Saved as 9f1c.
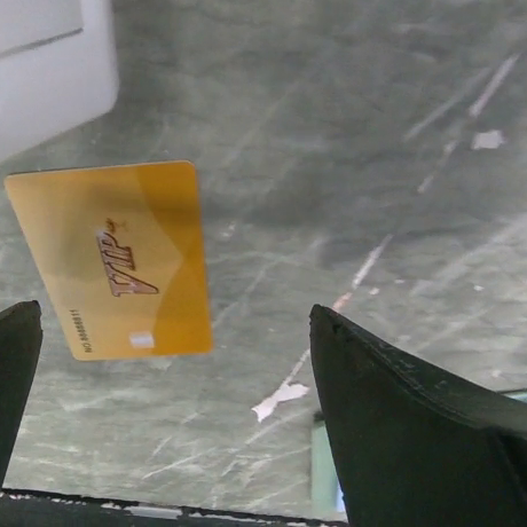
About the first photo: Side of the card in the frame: left.
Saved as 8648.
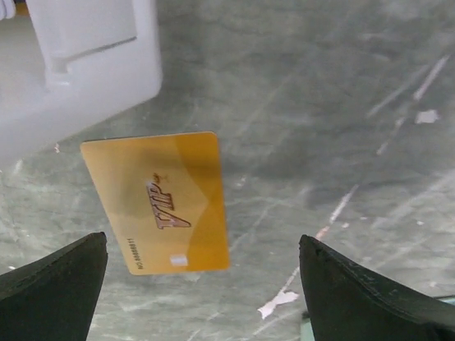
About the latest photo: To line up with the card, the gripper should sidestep left.
